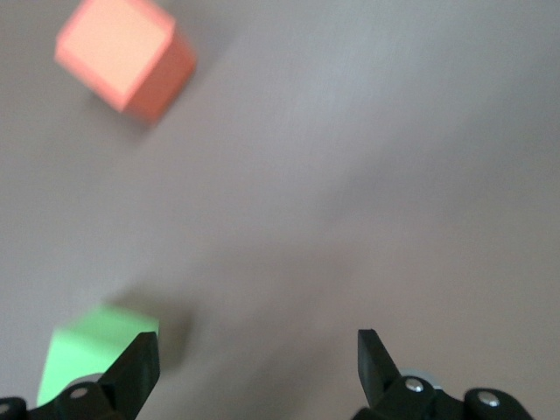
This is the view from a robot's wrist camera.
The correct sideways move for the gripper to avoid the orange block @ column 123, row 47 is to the right.
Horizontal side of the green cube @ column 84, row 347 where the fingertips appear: right
